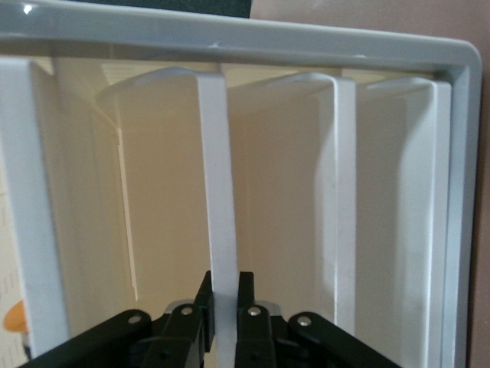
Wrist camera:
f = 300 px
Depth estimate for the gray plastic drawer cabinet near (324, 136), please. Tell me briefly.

Around 0.157 meters.

